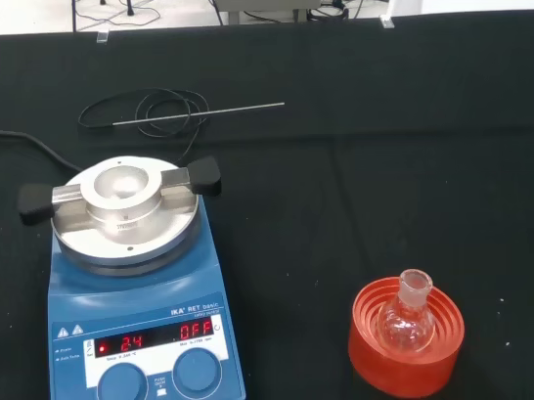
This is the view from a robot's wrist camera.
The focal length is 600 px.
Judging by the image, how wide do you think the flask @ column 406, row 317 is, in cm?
4.3

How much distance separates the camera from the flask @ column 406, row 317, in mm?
516

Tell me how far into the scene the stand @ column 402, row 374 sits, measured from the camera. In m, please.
0.503

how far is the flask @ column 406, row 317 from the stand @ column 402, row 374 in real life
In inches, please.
1.8

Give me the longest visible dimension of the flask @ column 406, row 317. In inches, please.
2.9

